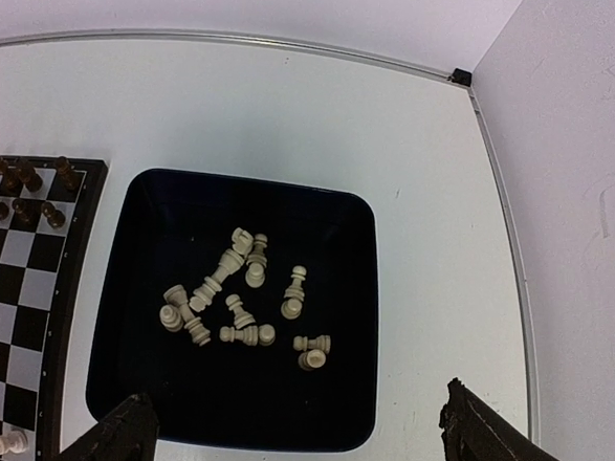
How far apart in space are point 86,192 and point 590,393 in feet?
1.617

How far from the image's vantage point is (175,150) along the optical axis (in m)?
0.322

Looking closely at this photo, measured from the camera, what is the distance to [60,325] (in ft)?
0.734

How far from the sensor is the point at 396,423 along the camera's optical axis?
0.848ft

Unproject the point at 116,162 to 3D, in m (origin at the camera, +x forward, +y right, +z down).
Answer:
(0.304, -0.180, -0.064)

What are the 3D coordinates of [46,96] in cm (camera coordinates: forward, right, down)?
(32.0, -29.9, -15.5)

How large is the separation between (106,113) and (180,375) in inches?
10.71

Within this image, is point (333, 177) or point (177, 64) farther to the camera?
point (177, 64)

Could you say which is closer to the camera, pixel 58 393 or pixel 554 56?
pixel 58 393

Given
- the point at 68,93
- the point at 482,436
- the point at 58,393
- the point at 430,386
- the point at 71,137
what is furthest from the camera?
the point at 68,93

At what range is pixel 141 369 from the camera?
23.7 cm

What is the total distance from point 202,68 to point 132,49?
10.2 centimetres

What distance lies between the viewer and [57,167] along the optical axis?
0.243m

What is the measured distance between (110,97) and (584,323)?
0.537 meters

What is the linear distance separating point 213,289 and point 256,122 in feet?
0.594

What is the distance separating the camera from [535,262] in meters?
0.345

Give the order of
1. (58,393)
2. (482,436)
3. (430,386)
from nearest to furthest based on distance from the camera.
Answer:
(482,436) → (58,393) → (430,386)

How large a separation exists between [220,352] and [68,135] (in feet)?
0.873

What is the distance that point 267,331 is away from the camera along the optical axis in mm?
246

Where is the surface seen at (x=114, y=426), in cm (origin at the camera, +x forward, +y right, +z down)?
(7.1, -4.7, 4.8)

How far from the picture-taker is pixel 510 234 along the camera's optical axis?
0.368 meters

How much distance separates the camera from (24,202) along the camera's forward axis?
233 mm
